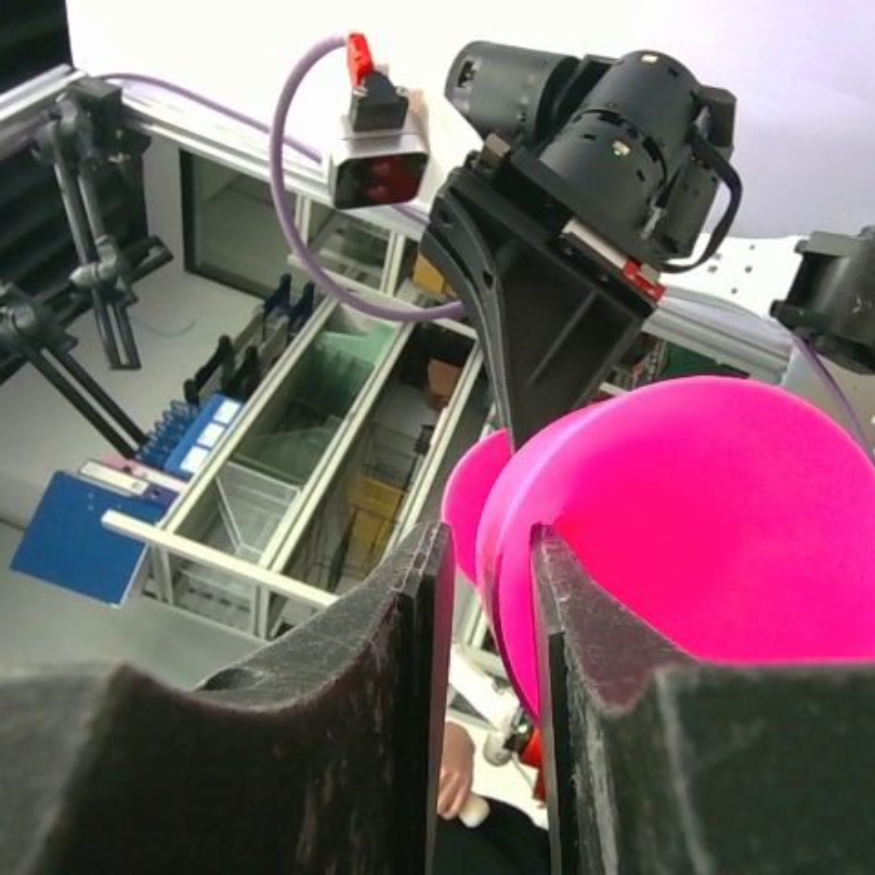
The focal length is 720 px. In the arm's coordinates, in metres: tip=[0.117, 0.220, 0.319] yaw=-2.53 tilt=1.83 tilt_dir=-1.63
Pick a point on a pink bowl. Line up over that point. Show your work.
Pink bowl: pixel (711, 500)
Going straight down, the gripper lands at: (504, 543)
Offset right in the picture ≈ 0.023 m
Offset up in the picture ≈ 0.014 m
Picture right, in the arm's axes = (cos(yaw), sin(yaw)) = (cos(-2.53), sin(-2.53)) = (-0.819, -0.574)
Picture up, in the arm's axes = (-sin(yaw), cos(yaw)) = (0.574, -0.819)
Move = offset right * picture right + offset up * picture up = 0.023 * (-0.819, -0.574) + 0.014 * (0.574, -0.819) = (-0.011, -0.025) m
Target = tip + move = (0.117, 0.220) + (-0.011, -0.025) = (0.106, 0.195) m
Distance to move = sqrt((-0.011)^2 + (-0.025)^2) = 0.027 m
Lined up to begin with (within 0.02 m)? 0.027 >= 0.02, so no
